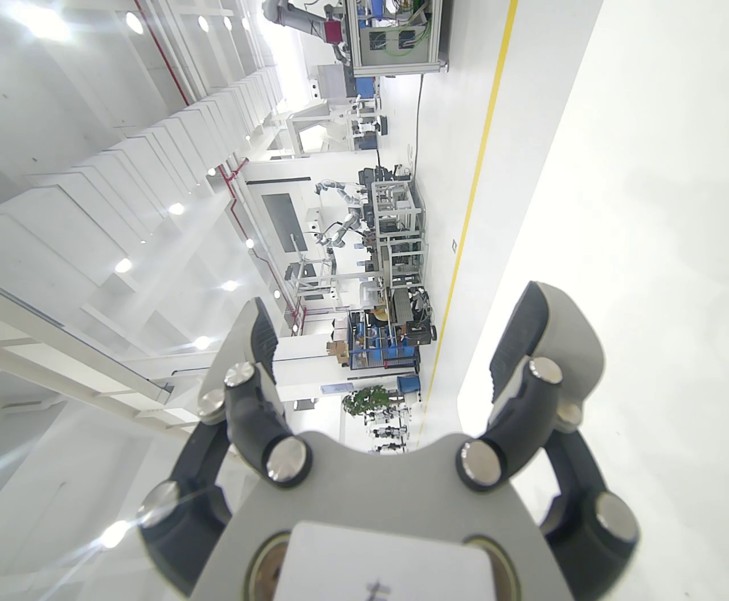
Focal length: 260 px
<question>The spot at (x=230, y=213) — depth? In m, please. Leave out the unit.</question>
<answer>5.938</answer>
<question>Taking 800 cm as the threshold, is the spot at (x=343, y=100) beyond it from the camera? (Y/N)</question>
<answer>N</answer>
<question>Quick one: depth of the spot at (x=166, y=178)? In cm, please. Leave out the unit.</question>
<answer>355.0</answer>
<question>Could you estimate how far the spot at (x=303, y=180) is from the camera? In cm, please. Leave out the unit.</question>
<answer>620.8</answer>
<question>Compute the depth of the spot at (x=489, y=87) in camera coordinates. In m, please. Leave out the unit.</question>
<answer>1.744</answer>
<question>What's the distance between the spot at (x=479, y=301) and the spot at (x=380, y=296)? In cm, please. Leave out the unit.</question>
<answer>271.1</answer>
